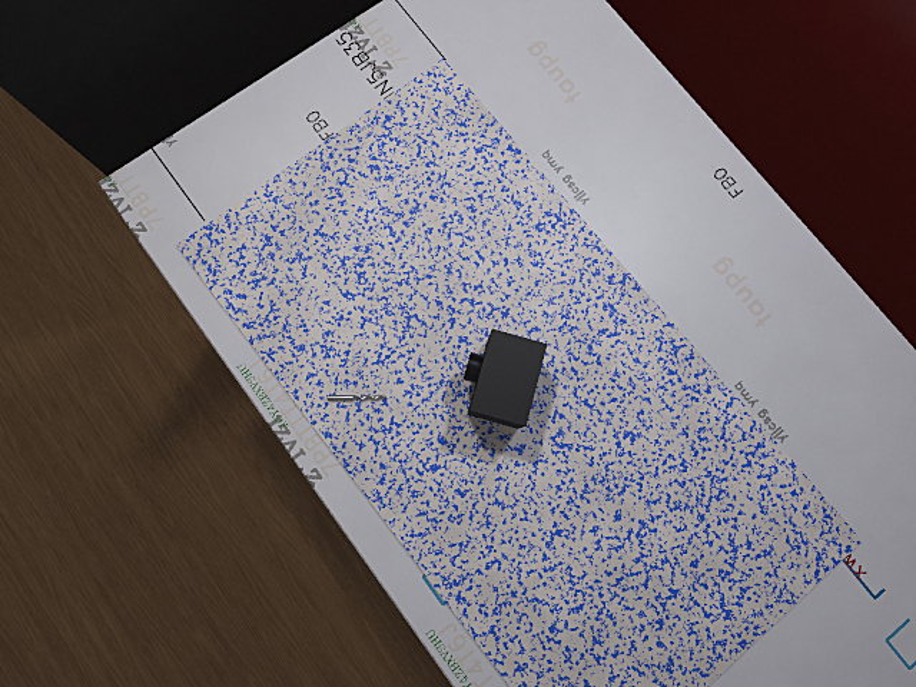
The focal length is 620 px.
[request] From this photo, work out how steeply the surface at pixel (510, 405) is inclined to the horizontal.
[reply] 0 degrees
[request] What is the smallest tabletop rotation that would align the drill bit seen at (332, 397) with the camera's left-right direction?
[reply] 1 degree
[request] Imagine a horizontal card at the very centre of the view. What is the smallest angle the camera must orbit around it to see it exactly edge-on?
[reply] 80 degrees
